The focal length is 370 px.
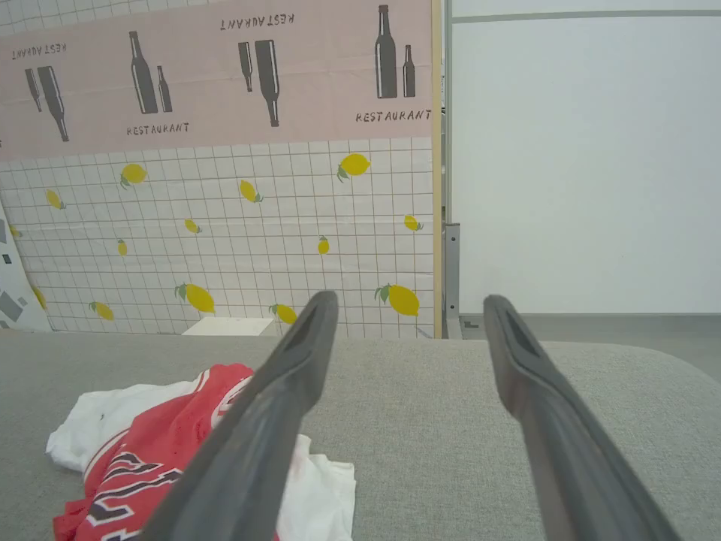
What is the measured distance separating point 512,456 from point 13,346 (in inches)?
27.06

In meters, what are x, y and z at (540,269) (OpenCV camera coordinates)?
(0.537, -0.004, 1.061)

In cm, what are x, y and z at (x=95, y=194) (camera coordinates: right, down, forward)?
(-72.3, -20.8, 107.4)

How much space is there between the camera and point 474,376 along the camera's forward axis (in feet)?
1.30

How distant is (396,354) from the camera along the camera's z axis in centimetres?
45.6

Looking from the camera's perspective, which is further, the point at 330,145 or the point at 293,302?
the point at 293,302

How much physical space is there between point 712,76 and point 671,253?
465 mm

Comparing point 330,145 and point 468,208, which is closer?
point 330,145

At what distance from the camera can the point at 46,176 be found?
108.5 cm

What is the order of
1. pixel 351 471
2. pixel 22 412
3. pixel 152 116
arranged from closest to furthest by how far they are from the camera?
1. pixel 351 471
2. pixel 22 412
3. pixel 152 116

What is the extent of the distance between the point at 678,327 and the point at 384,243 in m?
0.95

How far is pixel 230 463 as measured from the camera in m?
0.06

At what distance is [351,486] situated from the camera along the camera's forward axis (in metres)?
0.27

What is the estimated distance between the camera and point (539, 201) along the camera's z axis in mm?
998

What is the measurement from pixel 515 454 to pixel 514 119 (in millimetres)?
903

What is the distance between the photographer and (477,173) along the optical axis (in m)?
1.01

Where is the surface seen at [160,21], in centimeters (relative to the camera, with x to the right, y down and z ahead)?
(-46.3, -57.8, 88.3)

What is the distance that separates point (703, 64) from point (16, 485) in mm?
1401

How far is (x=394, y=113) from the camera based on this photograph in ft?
2.78

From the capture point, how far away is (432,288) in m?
0.97

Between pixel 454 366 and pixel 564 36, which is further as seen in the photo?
pixel 564 36

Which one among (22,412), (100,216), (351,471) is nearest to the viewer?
(351,471)

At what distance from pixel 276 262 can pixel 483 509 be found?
86.5 cm
